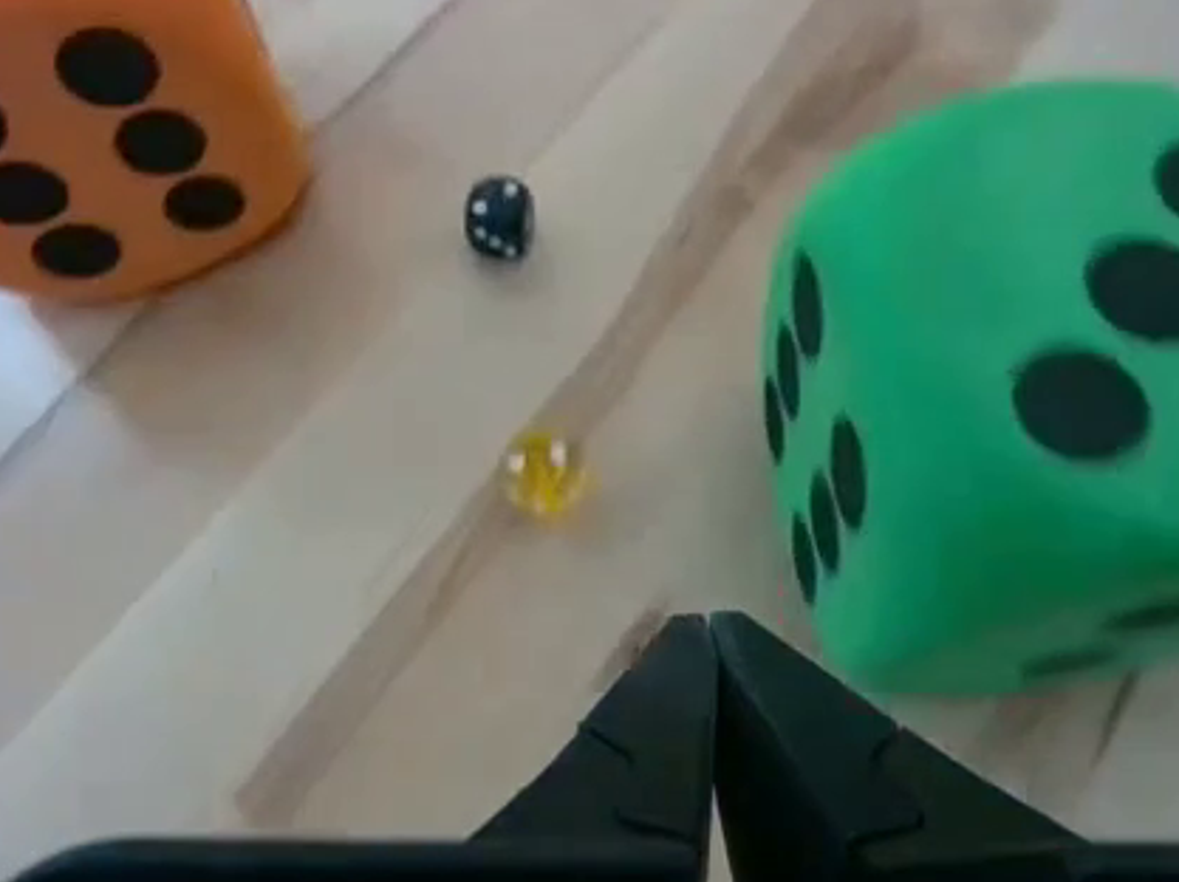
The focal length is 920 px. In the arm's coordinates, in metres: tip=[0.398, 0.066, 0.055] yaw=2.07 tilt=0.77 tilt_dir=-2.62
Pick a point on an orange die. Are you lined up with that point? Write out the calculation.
Orange die: pixel (43, 108)
Spot straight below the gripper: (688, 739)
Error right in the picture ≈ -0.118 m
Error up in the picture ≈ 0.104 m
Picture right, in the arm's axes = (cos(yaw), sin(yaw)) = (cos(2.07), sin(2.07)) = (-0.479, 0.878)
Picture up, in the arm's axes = (-sin(yaw), cos(yaw)) = (-0.878, -0.479)
Move = error right × picture right + error up × picture up = -0.118 × (-0.479, 0.878) + 0.104 × (-0.878, -0.479) = (-0.035, -0.153) m
Goal = tip + move = (0.398, 0.066) + (-0.035, -0.153) = (0.363, -0.087) m
Length of the move = √((-0.035)² + (-0.153)²) = 0.157 m
Lined up (within 0.02 m)? 0.157 ≥ 0.02, so no
